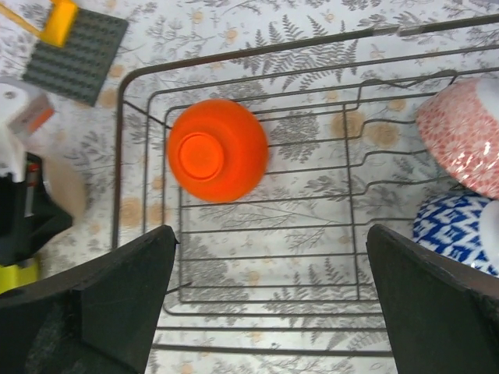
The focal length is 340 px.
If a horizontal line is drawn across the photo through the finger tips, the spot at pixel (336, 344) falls below it.
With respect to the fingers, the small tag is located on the left.
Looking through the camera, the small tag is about 260 mm away.
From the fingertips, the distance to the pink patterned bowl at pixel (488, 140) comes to 194 mm.
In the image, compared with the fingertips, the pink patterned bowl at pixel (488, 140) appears higher.
